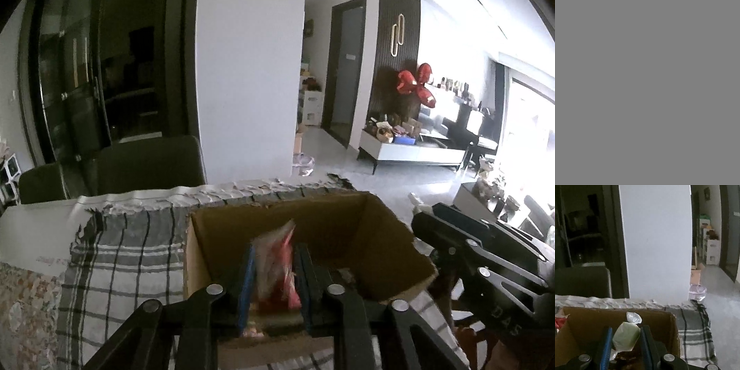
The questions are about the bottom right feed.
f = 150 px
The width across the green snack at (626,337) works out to 2 centimetres.
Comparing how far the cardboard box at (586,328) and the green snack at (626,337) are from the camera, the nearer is the green snack.
